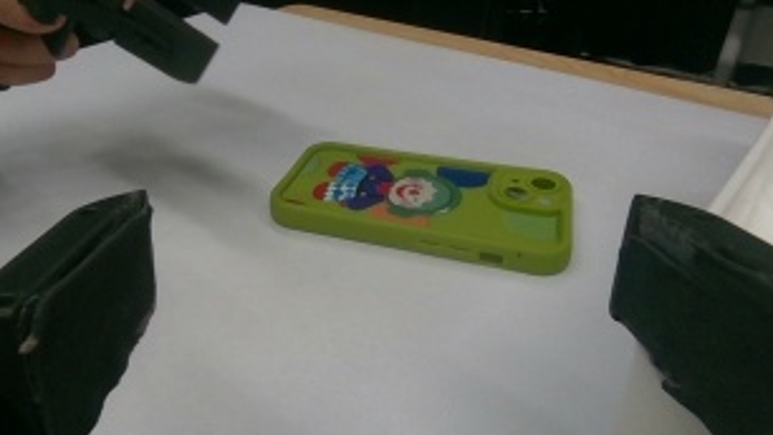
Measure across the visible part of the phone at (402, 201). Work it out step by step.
Real size: about 15.0 cm
Opposite edges: (277, 184), (573, 226)
Apparent size = sqrt((573 - 277)^2 + (226 - 184)^2) = 299 px
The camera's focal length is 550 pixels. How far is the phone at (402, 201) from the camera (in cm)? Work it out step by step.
Distance from the camera = focal length * real size / apparent size = 550 * 15.0 / 299 = 27.6 cm
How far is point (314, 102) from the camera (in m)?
0.423
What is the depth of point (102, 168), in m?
0.352
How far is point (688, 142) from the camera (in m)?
0.344
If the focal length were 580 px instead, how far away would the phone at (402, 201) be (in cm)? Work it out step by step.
Distance from the camera = focal length * real size / apparent size = 580 * 15.0 / 299 = 29.1 cm
